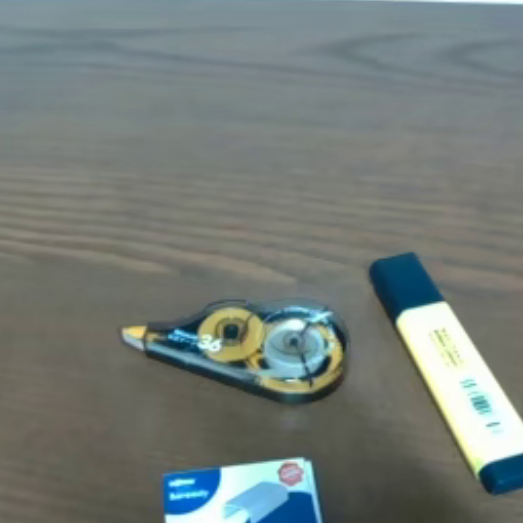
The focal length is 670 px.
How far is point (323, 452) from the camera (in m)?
0.256
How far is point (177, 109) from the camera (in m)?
0.446
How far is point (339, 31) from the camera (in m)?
0.525
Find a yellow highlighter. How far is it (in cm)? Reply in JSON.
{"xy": [499, 446], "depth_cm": 23.9}
